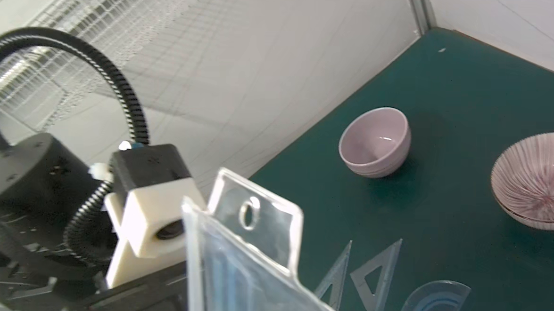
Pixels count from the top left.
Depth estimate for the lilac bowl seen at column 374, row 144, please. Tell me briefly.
Estimated at 0.553 meters.
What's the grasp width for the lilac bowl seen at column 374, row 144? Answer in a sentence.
My estimate is 0.114 meters.
